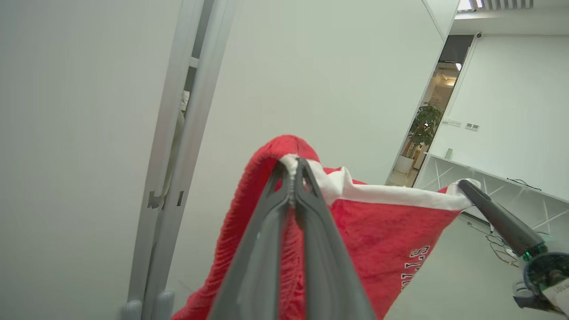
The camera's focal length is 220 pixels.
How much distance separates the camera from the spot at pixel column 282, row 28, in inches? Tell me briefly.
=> 17.6 in.
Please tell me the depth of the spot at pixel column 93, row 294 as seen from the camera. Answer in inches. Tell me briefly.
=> Depth: 15.1 in.
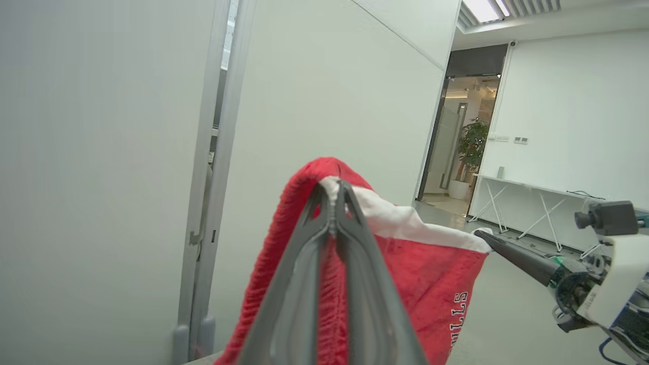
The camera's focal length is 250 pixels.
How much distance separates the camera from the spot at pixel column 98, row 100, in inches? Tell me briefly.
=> 17.5 in.
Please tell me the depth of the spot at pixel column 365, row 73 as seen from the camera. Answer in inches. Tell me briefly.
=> Depth: 33.8 in.
